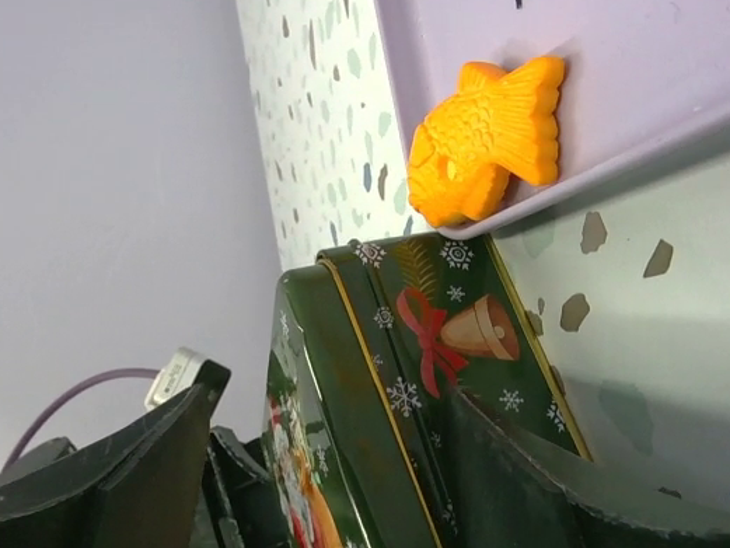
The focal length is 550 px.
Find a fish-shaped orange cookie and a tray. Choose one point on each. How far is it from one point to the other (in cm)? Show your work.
Fish-shaped orange cookie: at (492, 131), depth: about 13.9 cm
Tray: at (667, 63), depth: about 10.1 cm
Gap in the image plane: about 2.1 cm
Depth gap = 13.9 - 10.1 = 3.8 cm
Distance = sqrt(gap in the image plane^2 + depth gap^2) = sqrt(2.1^2 + 3.8^2) = 4.3 cm
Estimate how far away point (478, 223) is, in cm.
15.7
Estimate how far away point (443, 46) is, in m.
0.177
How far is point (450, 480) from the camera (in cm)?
13.5
